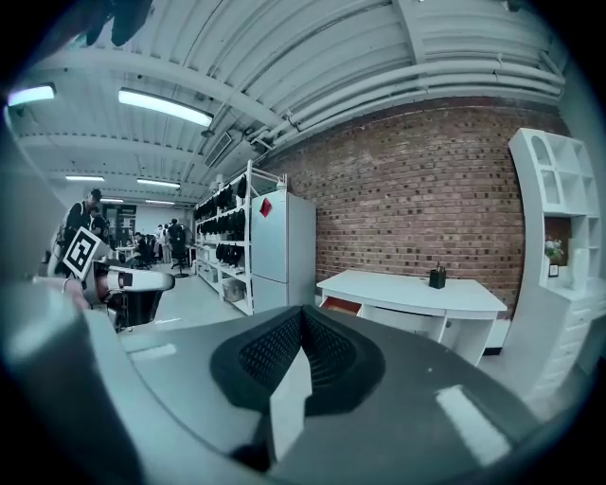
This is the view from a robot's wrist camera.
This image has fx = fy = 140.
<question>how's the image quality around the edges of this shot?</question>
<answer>the edges are dark and curved, with strong fisheye distortion.</answer>
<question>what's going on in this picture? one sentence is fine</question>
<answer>a wide fisheye view from a gripper shows a workshop-like room with a brick wall, white furniture, a pale fridge-like cabinet, shelves of dark items and some people in the background.</answer>
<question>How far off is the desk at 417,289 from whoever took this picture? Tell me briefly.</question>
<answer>Looks like 0.81 meters.</answer>
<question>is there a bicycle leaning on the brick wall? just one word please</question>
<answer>no</answer>
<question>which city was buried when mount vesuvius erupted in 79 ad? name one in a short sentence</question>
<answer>pompeii was buried by the eruption.</answer>
